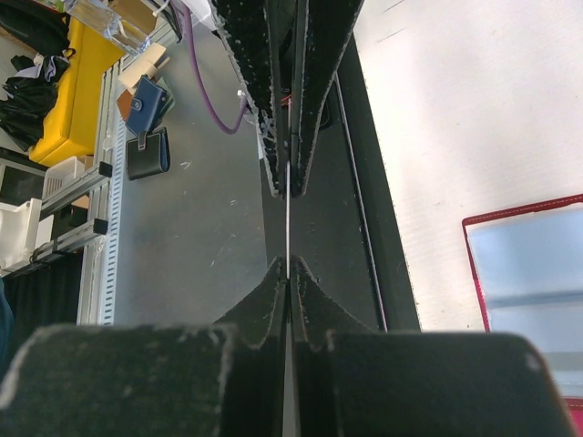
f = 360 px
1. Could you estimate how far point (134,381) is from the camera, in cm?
3.1 centimeters
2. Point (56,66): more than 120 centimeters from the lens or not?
yep
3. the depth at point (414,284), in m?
0.343 meters
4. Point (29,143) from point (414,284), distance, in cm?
265.9 centimeters
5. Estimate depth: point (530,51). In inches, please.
13.1 inches
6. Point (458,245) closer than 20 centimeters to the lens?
nope
